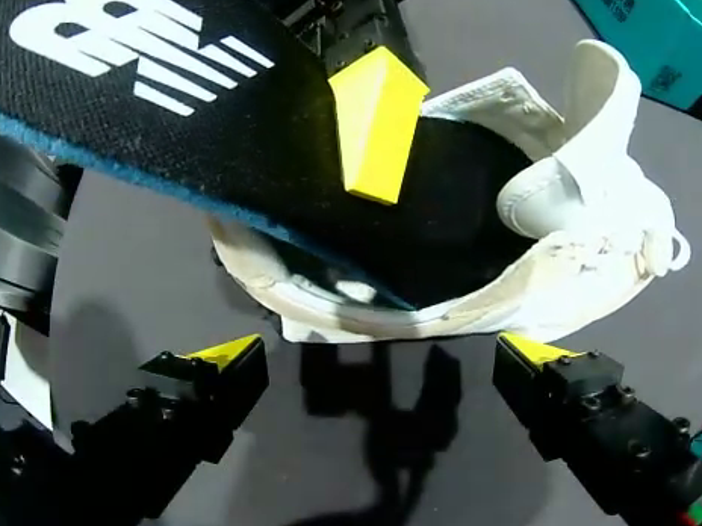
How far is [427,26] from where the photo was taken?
26.0 centimetres

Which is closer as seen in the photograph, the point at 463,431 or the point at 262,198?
the point at 262,198

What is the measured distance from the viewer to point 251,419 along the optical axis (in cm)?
18.3

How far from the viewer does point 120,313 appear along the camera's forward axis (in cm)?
20.6

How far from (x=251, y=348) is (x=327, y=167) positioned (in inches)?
2.64

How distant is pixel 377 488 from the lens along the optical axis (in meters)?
0.167

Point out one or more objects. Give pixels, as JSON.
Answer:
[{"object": "white logo", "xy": [164, 65]}]

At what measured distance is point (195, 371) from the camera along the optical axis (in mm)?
72

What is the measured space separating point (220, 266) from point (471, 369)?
17.8cm

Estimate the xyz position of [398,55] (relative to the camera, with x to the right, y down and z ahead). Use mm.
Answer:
(13, -58, 75)

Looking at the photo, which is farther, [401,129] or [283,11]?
[283,11]

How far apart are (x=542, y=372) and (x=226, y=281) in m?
0.191

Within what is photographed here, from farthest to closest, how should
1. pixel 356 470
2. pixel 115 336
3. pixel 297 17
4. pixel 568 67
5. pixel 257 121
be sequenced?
pixel 568 67 → pixel 115 336 → pixel 356 470 → pixel 297 17 → pixel 257 121

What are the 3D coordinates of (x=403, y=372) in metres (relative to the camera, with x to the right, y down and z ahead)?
(0.031, 0.067, 0.186)

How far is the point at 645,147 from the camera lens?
0.210 metres

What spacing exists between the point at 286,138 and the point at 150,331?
0.674ft

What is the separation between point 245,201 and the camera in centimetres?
6.1

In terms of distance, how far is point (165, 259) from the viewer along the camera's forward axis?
214 millimetres
